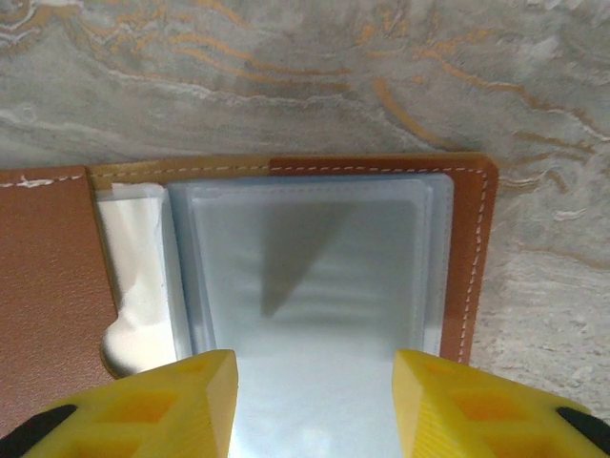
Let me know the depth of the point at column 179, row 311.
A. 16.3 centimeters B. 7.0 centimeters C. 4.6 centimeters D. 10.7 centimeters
D
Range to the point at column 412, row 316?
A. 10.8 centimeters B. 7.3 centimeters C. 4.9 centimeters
A
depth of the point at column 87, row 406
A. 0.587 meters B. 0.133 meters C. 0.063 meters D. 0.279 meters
C
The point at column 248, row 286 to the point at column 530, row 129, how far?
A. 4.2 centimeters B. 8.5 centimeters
B
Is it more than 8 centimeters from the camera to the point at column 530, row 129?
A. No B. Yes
B
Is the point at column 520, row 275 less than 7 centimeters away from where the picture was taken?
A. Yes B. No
B
